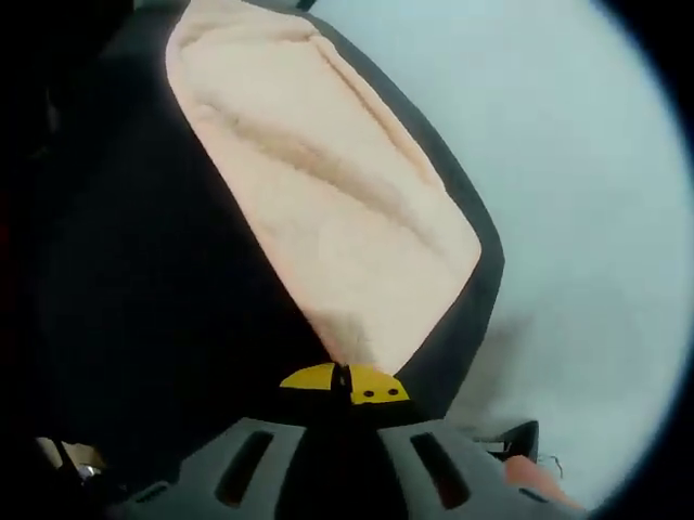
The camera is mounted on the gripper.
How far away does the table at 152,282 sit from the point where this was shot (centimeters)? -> ~7.5 cm
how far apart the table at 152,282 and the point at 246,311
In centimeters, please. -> ~4.9 cm
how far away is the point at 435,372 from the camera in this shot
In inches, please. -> ~6.9 in
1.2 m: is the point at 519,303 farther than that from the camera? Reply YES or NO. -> NO
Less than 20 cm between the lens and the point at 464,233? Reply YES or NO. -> NO
